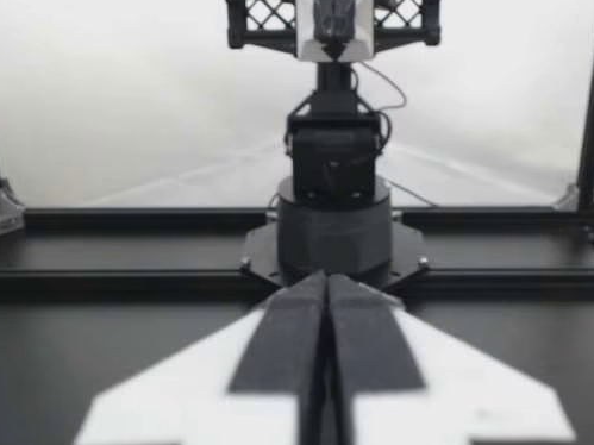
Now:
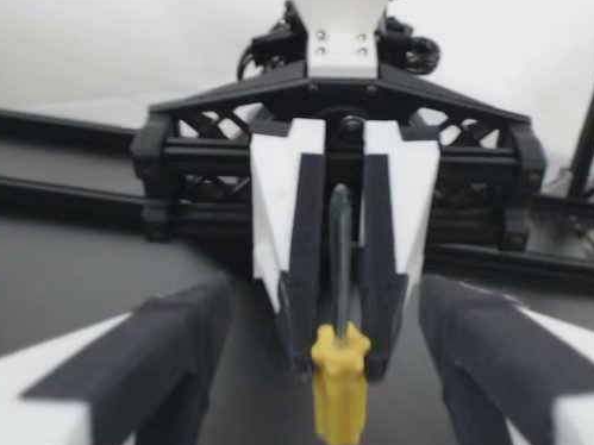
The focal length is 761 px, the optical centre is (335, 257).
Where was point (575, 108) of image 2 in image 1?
[574, 128]
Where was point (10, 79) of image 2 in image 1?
[73, 180]
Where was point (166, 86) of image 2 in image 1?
[206, 164]
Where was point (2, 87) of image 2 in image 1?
[67, 188]
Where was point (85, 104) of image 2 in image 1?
[138, 190]
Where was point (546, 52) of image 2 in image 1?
[539, 83]
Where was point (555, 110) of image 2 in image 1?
[555, 132]
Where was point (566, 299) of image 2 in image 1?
[581, 307]
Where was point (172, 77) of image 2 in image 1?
[210, 156]
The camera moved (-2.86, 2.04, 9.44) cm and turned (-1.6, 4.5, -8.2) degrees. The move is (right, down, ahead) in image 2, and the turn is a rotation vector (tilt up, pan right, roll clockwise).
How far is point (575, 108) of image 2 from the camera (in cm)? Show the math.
Same point in image 1: (574, 128)
Lens distortion: small
Corrected for the turn = (574, 128) rotated by (1.6, -4.5, 8.2) degrees = (528, 140)
Shift in x = 528 − 575 = -47 px
Pixels from centre = 528 − 335 = 193 px
Depth = (focal length × move right − pixels from centre × move ahead) / shift = (761 × (-2.86) − 193 × 9.44) / (-47) = (-2176.46 − 1821.92) / (-47) = -3998.38 / (-47) = 85.1 cm
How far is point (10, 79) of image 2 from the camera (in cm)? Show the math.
Same point in image 1: (73, 180)
Lens distortion: small
Corrected for the turn = (73, 180) rotated by (1.6, -4.5, 8.2) degrees = (19, 114)
Shift in y = 114 − 79 = 35 px
Pixels from centre = 114 − 257 = -143 px
Depth = (focal length × move down − pixels from centre × move ahead) / shift = (761 × 2.04 − (-143) × 9.44) / 35 = (1552.44 − (-1349.92)) / 35 = 2902.36 / 35 = 82.9 cm
